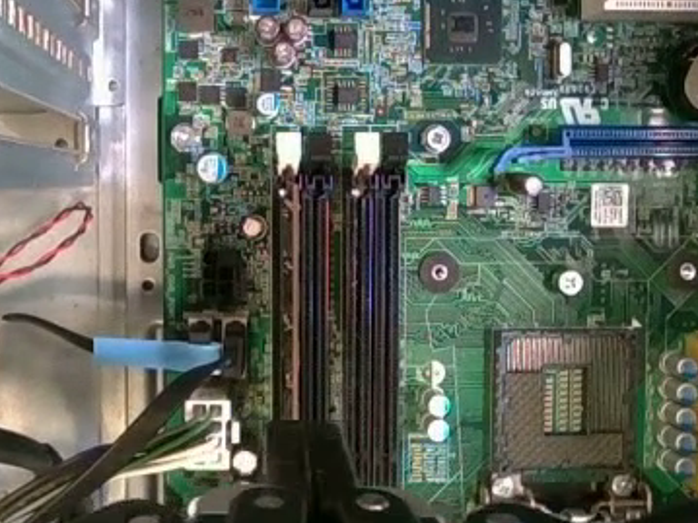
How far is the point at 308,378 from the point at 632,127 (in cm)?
11.6

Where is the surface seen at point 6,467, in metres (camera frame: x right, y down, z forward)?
(-0.105, 0.063, 0.228)

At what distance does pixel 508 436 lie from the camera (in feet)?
0.788

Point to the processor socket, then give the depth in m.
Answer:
(564, 409), 0.243 m

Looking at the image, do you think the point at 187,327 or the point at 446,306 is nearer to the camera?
the point at 187,327

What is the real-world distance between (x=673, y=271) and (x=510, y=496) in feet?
0.274

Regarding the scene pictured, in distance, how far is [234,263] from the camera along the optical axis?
213 millimetres

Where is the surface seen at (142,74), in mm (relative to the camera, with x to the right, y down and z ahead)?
(-61, -56, 221)

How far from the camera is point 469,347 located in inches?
9.31

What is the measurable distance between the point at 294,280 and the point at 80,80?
80 mm

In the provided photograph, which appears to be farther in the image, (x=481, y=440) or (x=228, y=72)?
(x=481, y=440)

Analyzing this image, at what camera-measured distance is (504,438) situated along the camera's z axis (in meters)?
0.240

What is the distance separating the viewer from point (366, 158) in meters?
0.205

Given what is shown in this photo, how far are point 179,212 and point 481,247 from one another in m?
0.089

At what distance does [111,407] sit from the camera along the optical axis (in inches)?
9.08

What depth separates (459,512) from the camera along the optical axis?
24.1 cm

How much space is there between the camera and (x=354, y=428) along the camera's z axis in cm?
22.8
